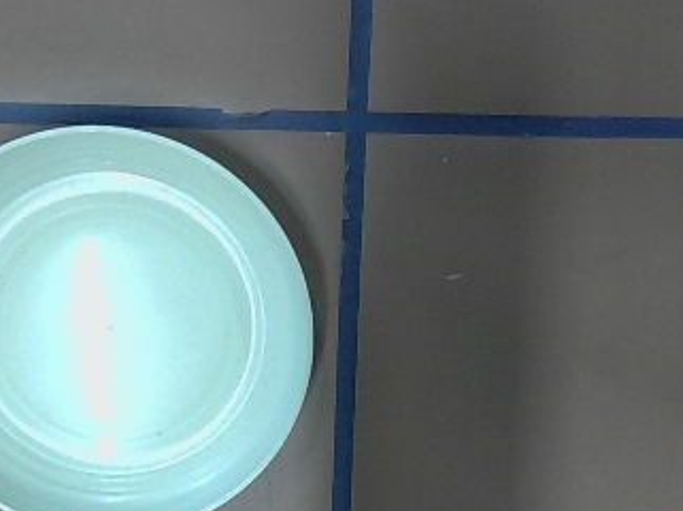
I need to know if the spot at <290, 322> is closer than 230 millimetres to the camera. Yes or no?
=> No
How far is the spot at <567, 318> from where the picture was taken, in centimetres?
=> I'd say 49.5 centimetres.
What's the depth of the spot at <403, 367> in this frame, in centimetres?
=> The spot at <403, 367> sits about 49.3 centimetres away.
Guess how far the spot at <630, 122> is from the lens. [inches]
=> I'd estimate 19.2 inches.
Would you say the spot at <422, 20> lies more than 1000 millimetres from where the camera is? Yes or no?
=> No
